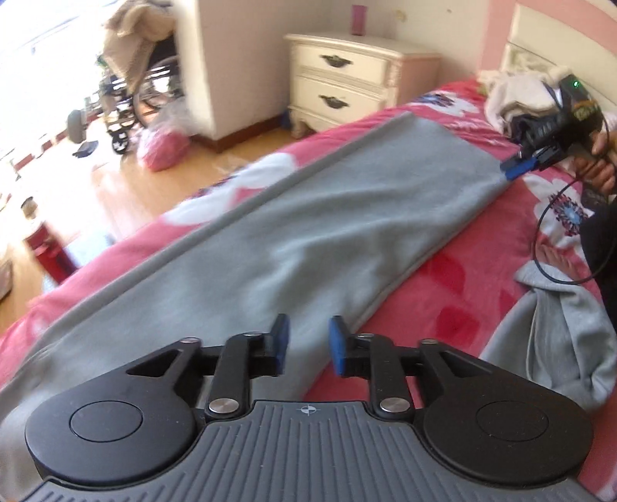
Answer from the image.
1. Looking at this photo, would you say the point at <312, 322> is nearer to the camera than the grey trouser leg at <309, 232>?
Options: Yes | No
Yes
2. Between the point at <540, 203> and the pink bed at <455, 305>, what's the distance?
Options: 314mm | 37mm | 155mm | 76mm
314mm
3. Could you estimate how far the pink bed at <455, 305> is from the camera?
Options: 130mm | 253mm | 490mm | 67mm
253mm
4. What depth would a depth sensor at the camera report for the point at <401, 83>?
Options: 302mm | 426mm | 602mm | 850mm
850mm
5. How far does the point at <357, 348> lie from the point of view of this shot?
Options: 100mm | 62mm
100mm
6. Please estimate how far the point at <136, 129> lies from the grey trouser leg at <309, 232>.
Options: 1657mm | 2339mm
1657mm
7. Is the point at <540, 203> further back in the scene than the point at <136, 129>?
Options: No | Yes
No
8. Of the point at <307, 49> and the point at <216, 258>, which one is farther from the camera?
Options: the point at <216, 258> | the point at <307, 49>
the point at <307, 49>
